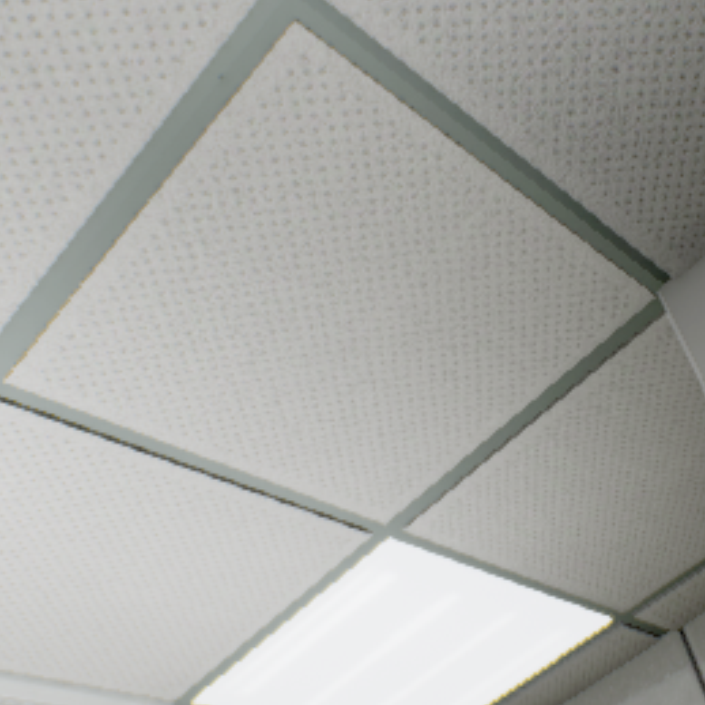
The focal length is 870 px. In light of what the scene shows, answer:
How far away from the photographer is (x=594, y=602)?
2724 millimetres

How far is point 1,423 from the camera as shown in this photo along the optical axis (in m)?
1.99

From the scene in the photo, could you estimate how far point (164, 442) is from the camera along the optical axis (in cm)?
208

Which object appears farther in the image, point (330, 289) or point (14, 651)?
point (14, 651)

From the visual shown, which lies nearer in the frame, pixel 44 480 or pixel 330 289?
pixel 330 289

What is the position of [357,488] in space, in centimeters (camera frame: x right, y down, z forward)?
(3, 34, 221)

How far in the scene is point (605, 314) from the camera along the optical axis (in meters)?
1.86

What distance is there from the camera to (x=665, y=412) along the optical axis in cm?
210

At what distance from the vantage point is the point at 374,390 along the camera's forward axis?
6.51 ft

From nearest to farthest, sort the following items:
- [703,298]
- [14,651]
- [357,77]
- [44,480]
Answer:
[357,77], [703,298], [44,480], [14,651]

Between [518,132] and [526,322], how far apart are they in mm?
465

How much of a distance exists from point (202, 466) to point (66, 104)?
91 centimetres

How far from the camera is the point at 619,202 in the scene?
1.66 metres

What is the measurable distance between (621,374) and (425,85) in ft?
2.86

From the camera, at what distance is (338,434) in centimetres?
207

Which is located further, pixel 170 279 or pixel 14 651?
pixel 14 651

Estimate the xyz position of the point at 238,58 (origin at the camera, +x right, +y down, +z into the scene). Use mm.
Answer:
(-163, -468, 1476)

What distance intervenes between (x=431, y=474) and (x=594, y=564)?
719 mm

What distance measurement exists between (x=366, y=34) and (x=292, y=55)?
0.40ft

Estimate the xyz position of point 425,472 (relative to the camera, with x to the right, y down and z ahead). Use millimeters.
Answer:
(200, 300, 2189)

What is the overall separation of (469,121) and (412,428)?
2.60 feet

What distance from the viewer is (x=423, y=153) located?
1.58 metres

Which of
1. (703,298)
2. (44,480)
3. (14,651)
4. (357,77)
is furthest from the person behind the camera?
(14,651)
